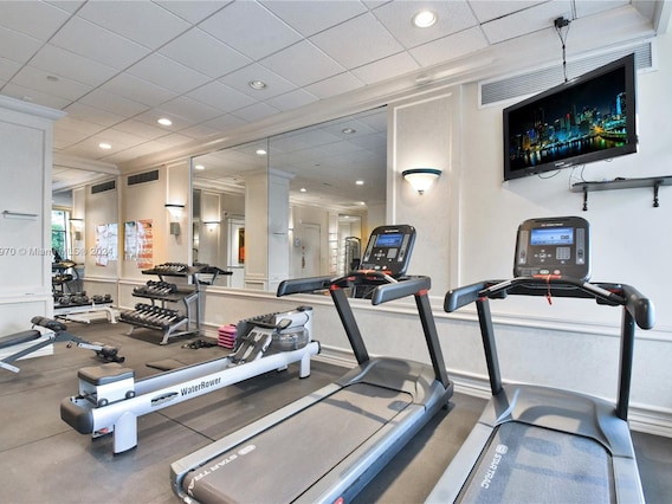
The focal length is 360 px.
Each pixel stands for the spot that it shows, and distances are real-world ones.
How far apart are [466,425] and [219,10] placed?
12.6 ft

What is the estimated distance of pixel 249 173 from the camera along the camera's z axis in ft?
20.1

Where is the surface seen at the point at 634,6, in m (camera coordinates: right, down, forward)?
(2.27, -1.86, 2.71)

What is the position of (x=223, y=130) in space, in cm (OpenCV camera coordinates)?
(-179, -192, 570)

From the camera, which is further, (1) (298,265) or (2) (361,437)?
(1) (298,265)

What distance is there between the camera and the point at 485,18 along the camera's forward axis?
114 inches

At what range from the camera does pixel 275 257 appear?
5780 mm

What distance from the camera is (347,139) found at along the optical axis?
5.11 m

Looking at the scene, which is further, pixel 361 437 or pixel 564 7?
pixel 564 7

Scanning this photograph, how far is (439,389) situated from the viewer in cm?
294

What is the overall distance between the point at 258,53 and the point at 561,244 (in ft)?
10.1

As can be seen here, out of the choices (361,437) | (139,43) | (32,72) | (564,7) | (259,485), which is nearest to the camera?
(259,485)

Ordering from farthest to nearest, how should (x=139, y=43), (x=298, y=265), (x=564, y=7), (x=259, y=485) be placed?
(x=298, y=265)
(x=139, y=43)
(x=564, y=7)
(x=259, y=485)

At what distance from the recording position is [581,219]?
7.36 ft

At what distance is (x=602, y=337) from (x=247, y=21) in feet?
12.8

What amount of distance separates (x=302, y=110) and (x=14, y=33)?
2.86m

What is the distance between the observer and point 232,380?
315 cm

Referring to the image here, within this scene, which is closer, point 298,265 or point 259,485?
point 259,485

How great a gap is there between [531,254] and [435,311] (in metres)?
1.50

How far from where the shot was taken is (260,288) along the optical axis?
5.64 metres

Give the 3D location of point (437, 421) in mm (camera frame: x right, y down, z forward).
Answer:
(825, 1384, 2924)

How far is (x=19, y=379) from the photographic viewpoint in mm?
3900

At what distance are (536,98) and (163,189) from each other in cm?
634
